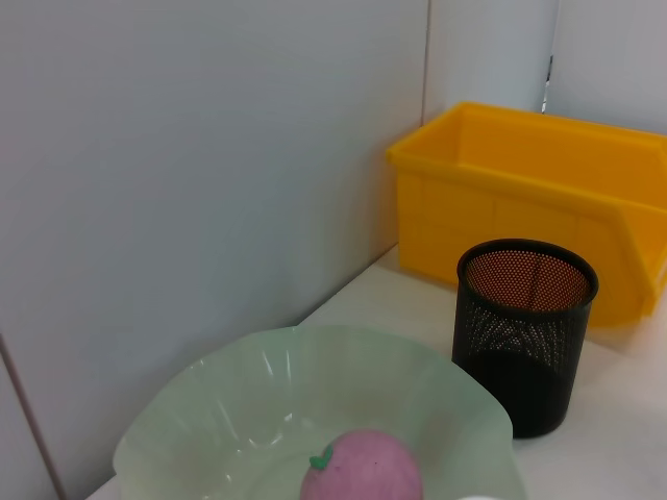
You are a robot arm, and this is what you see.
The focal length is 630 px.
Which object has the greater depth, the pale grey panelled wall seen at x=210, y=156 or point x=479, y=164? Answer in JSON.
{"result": "point x=479, y=164"}
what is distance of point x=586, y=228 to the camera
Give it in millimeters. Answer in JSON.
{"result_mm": 449}
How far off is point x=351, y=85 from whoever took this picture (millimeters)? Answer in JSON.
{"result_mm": 483}
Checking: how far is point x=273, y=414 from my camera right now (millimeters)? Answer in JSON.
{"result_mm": 413}
